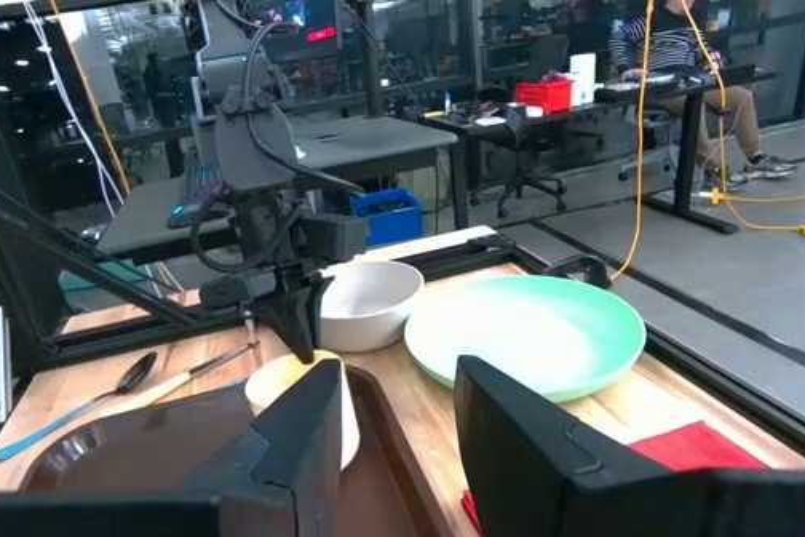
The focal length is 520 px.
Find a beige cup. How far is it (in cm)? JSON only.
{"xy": [264, 377], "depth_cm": 46.4}
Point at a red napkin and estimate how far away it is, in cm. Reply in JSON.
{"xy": [693, 446], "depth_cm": 41.6}
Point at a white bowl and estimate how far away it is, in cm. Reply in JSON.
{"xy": [371, 296], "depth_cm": 73.3}
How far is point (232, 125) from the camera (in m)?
0.38
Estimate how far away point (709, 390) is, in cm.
48.0
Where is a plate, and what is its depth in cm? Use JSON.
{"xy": [551, 328], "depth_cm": 62.2}
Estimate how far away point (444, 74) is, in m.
3.66
